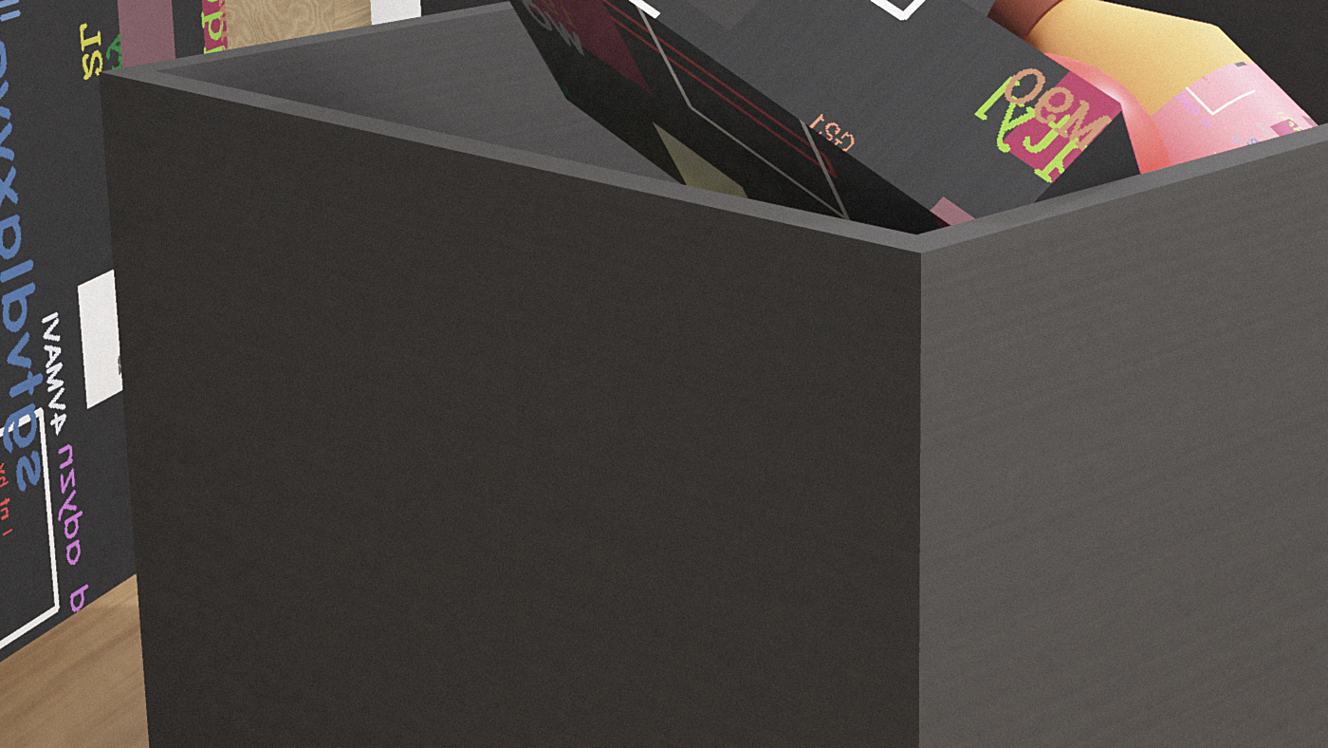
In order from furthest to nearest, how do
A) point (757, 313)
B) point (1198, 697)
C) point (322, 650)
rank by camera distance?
point (322, 650)
point (1198, 697)
point (757, 313)

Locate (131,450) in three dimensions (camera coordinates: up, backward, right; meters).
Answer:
(-0.019, -0.739, -0.131)

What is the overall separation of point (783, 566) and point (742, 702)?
1.33 inches

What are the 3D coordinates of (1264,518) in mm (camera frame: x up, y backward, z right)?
(-30, -626, 125)

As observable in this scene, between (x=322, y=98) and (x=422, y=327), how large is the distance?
12.6cm

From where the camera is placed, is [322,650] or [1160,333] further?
[322,650]

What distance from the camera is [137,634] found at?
96.9cm

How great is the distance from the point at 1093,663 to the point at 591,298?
12.3cm

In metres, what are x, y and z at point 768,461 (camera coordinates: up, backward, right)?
(-0.017, -0.573, 0.020)

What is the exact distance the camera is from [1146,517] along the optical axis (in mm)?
597

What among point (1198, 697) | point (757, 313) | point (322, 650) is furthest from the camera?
point (322, 650)

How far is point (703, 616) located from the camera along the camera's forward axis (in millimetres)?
597

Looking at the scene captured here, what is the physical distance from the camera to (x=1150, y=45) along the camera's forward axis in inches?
30.78

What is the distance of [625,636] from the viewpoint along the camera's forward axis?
61.6 cm

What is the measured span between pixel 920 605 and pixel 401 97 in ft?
0.881

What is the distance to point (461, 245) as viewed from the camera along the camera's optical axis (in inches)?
24.70

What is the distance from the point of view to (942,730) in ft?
1.851

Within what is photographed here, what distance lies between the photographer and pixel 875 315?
54.4cm

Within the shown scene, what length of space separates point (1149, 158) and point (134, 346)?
9.79 inches

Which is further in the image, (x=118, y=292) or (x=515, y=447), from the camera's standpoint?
(x=118, y=292)

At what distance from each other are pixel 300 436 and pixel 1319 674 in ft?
0.766

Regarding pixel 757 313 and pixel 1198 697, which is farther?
pixel 1198 697

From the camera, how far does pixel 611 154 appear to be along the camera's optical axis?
0.823m
